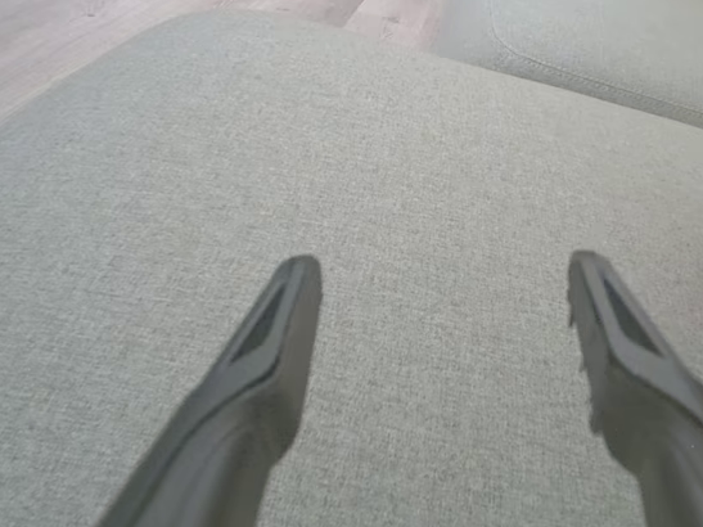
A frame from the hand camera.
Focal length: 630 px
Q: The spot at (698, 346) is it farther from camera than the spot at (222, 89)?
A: No.
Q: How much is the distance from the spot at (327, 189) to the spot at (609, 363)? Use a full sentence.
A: The 3D distance between the spot at (327, 189) and the spot at (609, 363) comes to 9.3 inches.
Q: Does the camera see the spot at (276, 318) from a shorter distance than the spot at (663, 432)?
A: No.
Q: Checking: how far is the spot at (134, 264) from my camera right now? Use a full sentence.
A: The distance from the camera to the spot at (134, 264) is 10.1 inches.
